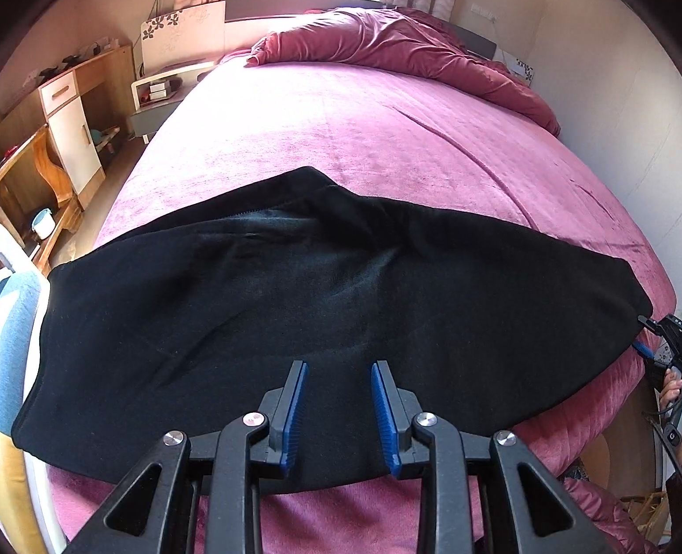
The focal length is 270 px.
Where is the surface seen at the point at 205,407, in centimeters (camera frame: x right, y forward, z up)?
(-7.7, 12.7, -7.3)

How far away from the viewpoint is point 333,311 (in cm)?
17.8

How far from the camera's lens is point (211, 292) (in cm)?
17.1

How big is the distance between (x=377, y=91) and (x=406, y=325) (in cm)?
61.8

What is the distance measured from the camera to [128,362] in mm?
131

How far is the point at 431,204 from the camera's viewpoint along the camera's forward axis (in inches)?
10.87

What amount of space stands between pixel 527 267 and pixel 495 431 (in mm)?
165

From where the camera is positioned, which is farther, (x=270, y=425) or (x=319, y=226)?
(x=319, y=226)

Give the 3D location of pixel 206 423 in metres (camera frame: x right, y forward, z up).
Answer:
(-0.075, 0.121, -0.080)

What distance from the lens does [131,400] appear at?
0.387ft

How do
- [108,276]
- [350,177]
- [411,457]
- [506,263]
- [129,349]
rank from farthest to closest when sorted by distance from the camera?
[350,177] → [506,263] → [108,276] → [129,349] → [411,457]

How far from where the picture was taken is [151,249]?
17.7 centimetres

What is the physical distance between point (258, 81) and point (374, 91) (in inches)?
11.61

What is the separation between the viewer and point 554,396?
0.150 metres

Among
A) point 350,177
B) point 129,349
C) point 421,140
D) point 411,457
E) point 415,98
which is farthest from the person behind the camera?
point 415,98

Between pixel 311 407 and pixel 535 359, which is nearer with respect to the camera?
pixel 311 407

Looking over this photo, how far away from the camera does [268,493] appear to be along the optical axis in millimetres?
106

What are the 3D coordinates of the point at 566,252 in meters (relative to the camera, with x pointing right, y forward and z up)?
(0.273, 0.243, 0.036)

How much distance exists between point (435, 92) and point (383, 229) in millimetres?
772

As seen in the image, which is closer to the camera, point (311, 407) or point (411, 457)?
point (411, 457)

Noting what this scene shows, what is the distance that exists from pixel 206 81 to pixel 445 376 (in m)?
0.916

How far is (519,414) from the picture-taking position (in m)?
0.143

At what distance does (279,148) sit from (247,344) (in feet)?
0.852
